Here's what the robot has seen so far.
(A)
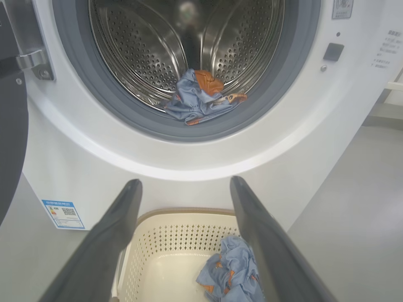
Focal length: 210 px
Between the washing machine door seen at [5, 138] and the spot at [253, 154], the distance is 0.373 m.
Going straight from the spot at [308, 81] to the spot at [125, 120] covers 0.300 m.
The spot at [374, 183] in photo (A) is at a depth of 0.828 m.
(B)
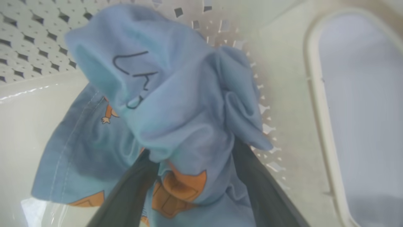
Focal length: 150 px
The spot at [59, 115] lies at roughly 0.152 m from the camera.
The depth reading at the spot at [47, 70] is 0.142 m.
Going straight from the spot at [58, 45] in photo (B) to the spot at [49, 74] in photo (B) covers 0.037 m.
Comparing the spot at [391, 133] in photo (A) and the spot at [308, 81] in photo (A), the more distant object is the spot at [391, 133] in photo (A).
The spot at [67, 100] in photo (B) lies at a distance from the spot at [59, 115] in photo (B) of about 0.017 m.
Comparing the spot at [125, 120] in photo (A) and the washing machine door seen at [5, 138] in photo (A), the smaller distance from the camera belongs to the washing machine door seen at [5, 138] in photo (A).
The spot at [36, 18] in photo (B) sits 0.103 m from the camera.
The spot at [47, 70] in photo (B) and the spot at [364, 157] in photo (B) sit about 0.556 m from each other.
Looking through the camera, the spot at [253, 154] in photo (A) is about 0.396 m away.
